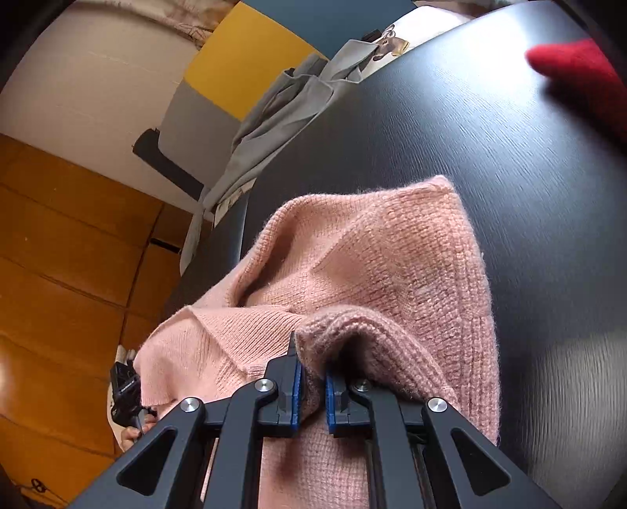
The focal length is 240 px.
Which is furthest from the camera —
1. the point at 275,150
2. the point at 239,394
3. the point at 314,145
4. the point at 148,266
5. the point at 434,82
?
the point at 148,266

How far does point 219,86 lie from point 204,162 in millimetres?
352

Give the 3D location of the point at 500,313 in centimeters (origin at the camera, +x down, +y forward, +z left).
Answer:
(1.8, 8.4, -8.4)

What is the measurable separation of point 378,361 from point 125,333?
1265mm

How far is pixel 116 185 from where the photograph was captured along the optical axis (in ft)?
3.308

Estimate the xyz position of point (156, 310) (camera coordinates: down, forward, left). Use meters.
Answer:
(0.195, 1.036, 0.797)

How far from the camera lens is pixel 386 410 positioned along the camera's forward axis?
6.8 centimetres

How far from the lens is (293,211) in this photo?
156mm

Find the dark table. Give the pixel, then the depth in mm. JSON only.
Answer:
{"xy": [489, 129], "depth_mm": 103}

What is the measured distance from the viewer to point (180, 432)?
0.178 ft

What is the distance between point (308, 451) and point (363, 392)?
1.95 inches

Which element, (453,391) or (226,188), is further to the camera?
(226,188)

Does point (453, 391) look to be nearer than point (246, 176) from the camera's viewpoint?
Yes

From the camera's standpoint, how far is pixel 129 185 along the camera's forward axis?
1.080 m

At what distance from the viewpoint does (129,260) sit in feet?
3.275

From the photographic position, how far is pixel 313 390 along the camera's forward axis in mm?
94

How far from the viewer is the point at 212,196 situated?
85.0cm

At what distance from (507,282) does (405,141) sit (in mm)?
132
